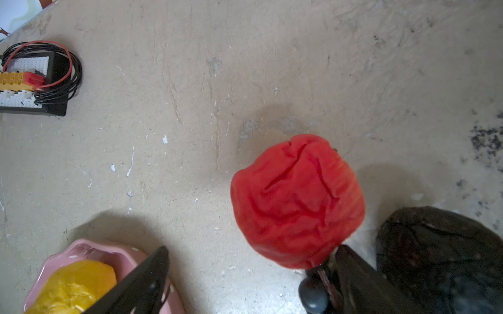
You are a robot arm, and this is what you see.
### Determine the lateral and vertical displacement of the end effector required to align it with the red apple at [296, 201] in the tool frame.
2.2 cm right / 3.2 cm up

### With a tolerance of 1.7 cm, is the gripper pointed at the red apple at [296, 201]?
no

